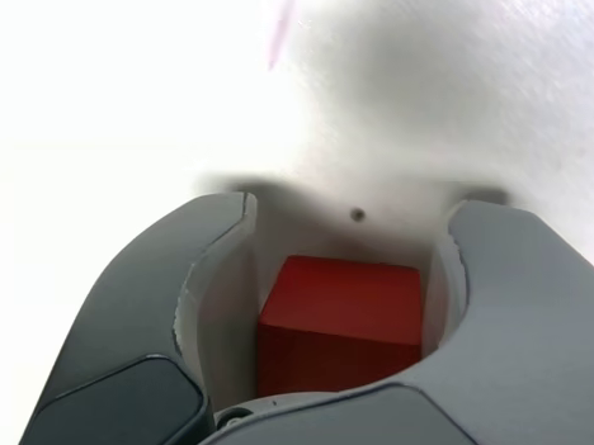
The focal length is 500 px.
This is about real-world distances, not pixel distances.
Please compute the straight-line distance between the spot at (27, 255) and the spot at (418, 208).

5.5 inches

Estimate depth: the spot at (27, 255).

6.9 inches

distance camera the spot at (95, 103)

5.8 inches

